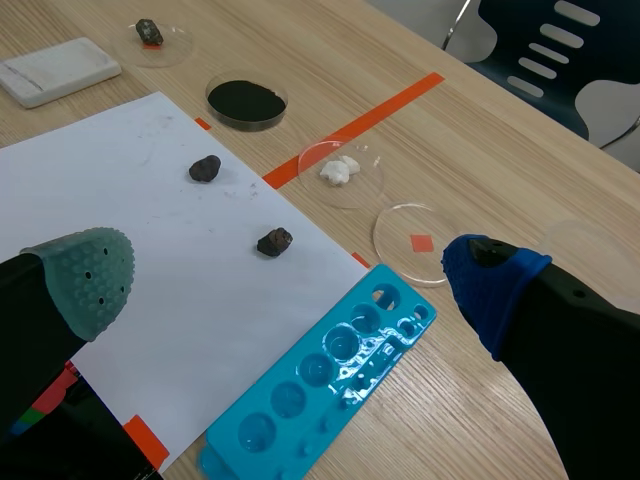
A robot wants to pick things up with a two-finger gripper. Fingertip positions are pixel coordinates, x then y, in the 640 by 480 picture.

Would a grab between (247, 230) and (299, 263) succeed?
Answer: Yes

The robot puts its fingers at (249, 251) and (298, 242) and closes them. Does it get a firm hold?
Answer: Yes

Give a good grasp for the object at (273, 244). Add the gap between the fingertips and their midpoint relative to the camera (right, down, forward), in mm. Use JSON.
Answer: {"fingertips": [[267, 229], [282, 266]], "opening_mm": 39, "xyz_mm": [-44, 9, 336]}

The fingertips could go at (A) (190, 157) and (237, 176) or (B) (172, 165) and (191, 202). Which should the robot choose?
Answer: A

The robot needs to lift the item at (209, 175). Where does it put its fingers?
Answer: [[174, 178], [235, 167]]

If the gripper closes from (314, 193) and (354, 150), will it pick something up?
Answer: Yes

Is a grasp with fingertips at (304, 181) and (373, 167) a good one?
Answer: Yes

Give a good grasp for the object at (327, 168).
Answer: [[319, 160], [359, 184]]

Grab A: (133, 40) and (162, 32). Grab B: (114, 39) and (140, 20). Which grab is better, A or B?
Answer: A

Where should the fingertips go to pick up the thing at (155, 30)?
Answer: [[133, 42], [165, 32]]

